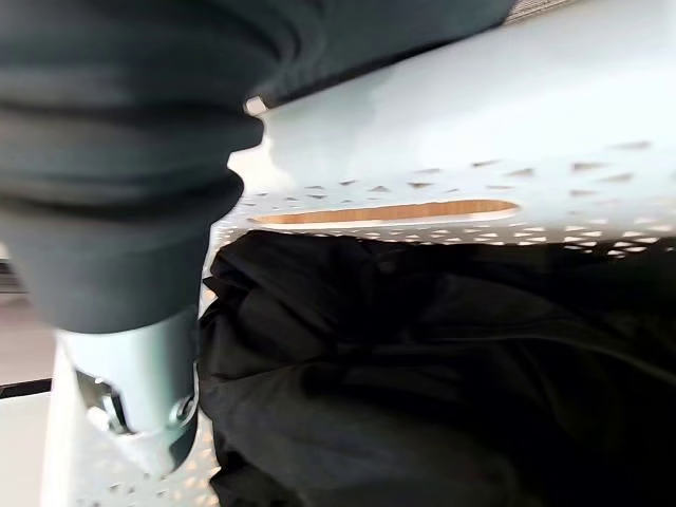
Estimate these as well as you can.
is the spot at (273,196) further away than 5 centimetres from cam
Yes
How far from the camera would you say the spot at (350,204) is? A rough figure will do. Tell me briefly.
In this image, the depth of the spot at (350,204) is roughly 0.10 metres.
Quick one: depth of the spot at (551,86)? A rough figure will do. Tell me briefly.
Measured from the camera, the spot at (551,86) is 0.05 metres away.
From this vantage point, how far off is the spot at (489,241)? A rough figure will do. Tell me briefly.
The spot at (489,241) appears at a camera distance of 0.15 metres.
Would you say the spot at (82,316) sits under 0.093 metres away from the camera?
Yes
